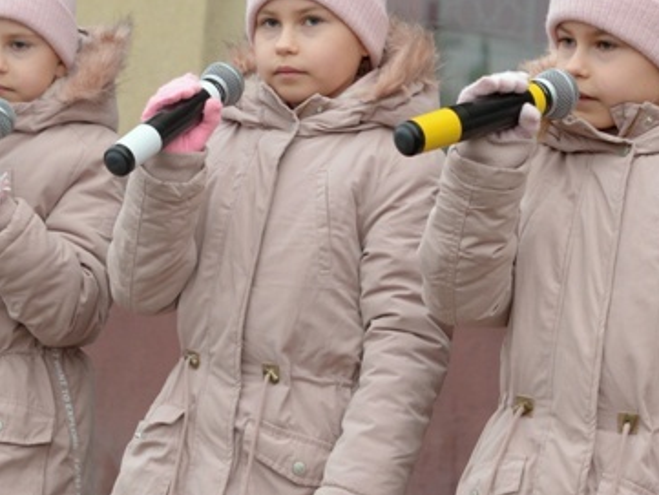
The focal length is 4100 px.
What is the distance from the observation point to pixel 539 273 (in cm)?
712

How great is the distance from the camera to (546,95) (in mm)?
6722

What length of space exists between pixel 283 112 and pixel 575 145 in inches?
43.2

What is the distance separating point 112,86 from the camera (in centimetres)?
907

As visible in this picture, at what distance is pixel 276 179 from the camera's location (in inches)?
316

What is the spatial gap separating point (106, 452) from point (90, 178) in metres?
5.28

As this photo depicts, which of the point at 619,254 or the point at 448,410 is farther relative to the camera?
the point at 448,410

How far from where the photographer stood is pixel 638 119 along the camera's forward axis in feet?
23.3

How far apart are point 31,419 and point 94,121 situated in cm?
73

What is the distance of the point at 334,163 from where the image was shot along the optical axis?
7981 mm

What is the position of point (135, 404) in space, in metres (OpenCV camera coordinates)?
(-0.65, 0.53, 13.78)

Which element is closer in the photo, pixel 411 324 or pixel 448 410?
pixel 411 324

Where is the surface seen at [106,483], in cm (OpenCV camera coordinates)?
(-76, 81, 1408)

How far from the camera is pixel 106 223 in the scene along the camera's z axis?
8.80 meters

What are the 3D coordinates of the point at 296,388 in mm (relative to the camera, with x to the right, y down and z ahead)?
(-63, 270, 7885)

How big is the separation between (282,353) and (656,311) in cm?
118

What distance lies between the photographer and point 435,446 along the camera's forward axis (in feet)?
40.8

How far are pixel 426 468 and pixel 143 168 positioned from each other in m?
5.01

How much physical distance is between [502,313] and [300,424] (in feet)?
2.44

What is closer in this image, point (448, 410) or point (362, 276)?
point (362, 276)

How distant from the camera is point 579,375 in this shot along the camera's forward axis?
693 centimetres
